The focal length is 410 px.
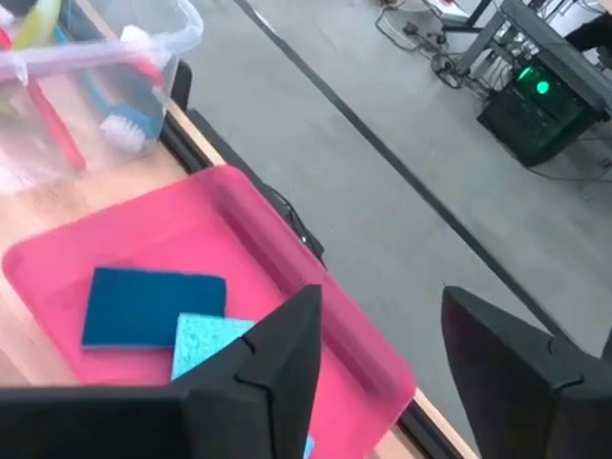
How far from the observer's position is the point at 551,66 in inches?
87.43

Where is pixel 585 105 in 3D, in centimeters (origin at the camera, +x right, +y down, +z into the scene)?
(154.4, -68.7, 213.7)

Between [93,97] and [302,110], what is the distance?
1742mm

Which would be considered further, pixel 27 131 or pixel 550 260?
pixel 550 260

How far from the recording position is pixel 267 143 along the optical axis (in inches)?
70.56

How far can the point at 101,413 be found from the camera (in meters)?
0.04

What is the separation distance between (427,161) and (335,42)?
940mm

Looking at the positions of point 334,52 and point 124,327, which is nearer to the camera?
point 124,327

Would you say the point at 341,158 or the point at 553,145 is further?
the point at 553,145

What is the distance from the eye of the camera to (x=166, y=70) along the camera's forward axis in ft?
1.15

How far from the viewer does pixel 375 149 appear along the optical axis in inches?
79.66

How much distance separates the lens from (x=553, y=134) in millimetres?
2286

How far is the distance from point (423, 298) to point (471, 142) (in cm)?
121.4

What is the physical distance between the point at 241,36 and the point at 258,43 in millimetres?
89

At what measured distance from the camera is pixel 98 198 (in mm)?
391

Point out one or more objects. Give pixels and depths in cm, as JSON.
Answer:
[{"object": "dark blue sponge", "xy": [153, 306], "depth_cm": 34.3}]

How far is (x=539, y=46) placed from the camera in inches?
89.16

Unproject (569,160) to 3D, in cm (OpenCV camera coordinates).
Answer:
(180.8, -47.7, 267.5)
